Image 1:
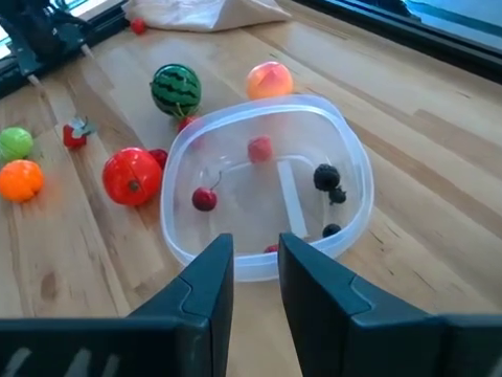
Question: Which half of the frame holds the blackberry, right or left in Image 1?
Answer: right

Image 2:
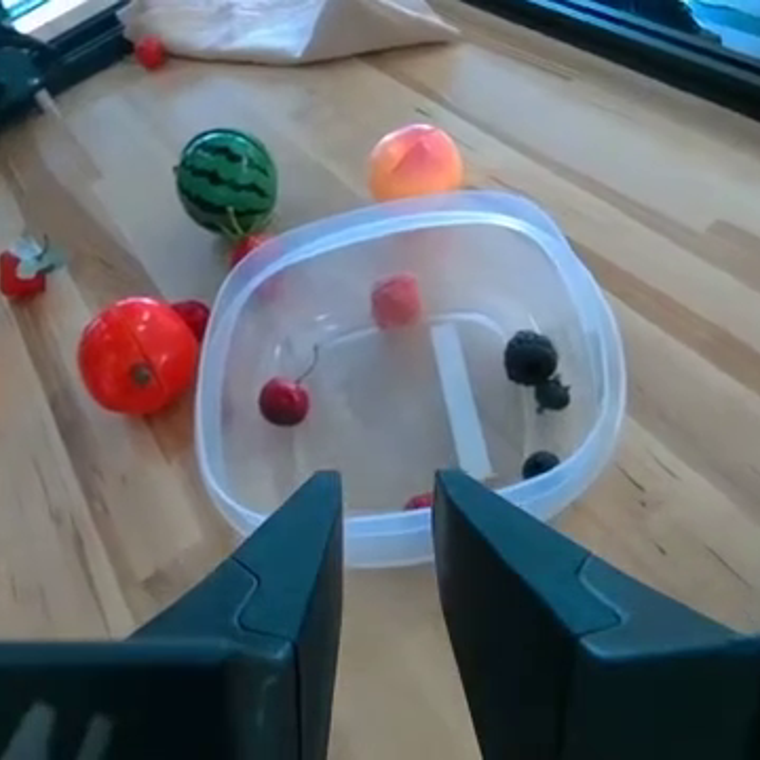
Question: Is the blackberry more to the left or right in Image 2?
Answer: right

